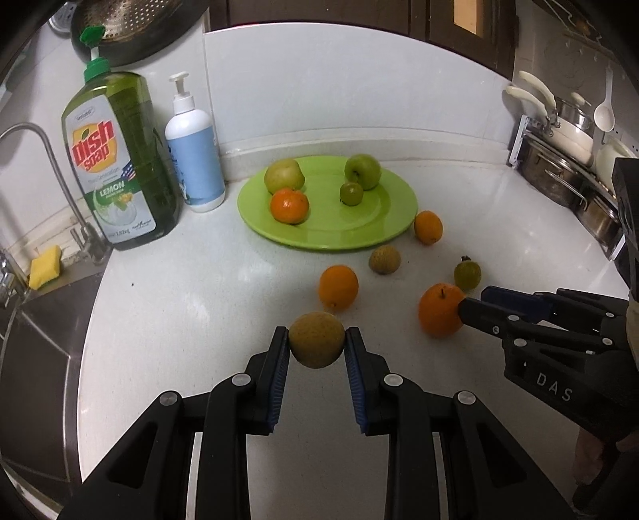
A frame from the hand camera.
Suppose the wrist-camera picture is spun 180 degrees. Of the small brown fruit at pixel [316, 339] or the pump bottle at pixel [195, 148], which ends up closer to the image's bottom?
the pump bottle

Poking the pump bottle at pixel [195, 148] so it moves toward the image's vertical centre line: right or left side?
left

